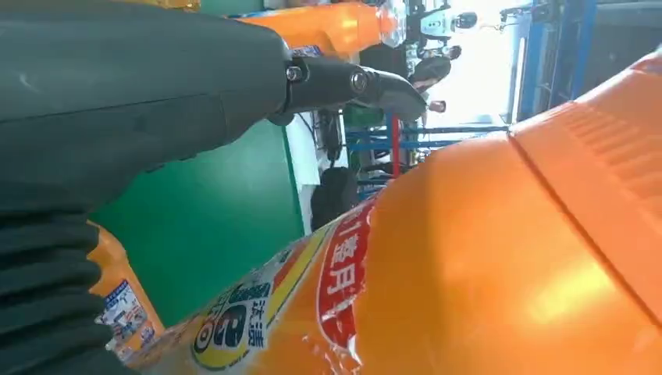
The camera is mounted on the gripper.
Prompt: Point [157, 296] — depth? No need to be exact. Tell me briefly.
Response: It's 36 centimetres away.

